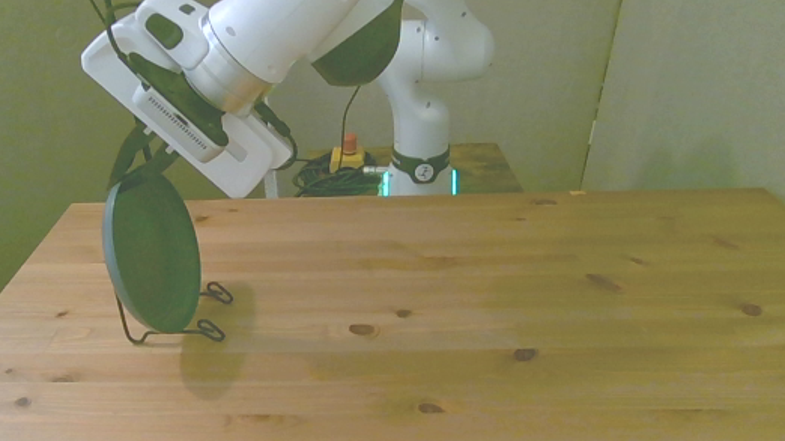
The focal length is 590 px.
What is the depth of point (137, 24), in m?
0.506
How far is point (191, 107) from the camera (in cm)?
55.5
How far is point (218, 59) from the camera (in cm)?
49.8
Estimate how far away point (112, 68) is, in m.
0.538
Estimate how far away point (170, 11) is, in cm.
50.2
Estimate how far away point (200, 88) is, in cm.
51.3
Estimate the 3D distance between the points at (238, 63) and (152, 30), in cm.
7.9
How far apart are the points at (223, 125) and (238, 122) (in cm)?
1.7
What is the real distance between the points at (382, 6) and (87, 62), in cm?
28.5
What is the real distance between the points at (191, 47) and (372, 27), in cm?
17.7
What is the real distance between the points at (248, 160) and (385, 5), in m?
0.208
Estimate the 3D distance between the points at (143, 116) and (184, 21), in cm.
10.7
